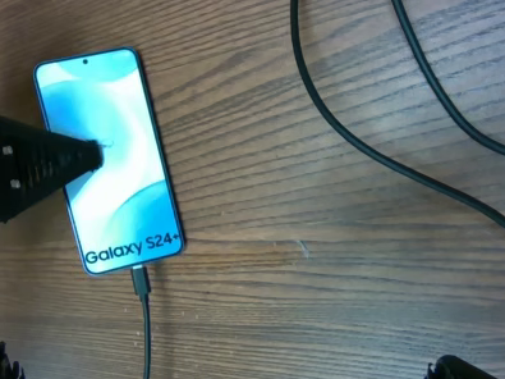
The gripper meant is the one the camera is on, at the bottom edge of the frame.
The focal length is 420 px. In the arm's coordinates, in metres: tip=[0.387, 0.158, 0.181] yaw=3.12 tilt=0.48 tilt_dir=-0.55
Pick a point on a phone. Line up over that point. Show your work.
Phone: at (91, 85)
Where the gripper would land: (354, 226)
Gap right in the image ≈ -0.190 m
Gap up in the image ≈ 0.093 m
Image right, in the arm's axes = (cos(yaw), sin(yaw)) = (cos(3.12), sin(3.12)) = (-1.000, 0.022)
Image up, in the arm's axes = (-sin(yaw), cos(yaw)) = (-0.022, -1.000)
Move = gap right × image right + gap up × image up = -0.190 × (-1.000, 0.022) + 0.093 × (-0.022, -1.000) = (0.188, -0.097) m
Target = tip + move = (0.387, 0.158) + (0.188, -0.097) = (0.575, 0.061) m
Distance to move = √(0.188² + (-0.097)²) = 0.212 m
Lined up to begin with (within 0.02 m)? 0.212 ≥ 0.02, so no
